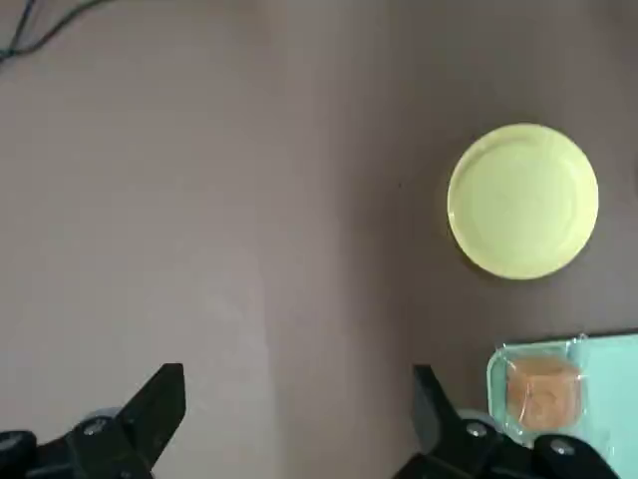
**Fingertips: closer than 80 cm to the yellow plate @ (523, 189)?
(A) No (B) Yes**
B

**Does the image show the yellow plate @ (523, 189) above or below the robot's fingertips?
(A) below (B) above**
B

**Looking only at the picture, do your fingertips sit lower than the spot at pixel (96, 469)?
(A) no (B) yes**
A

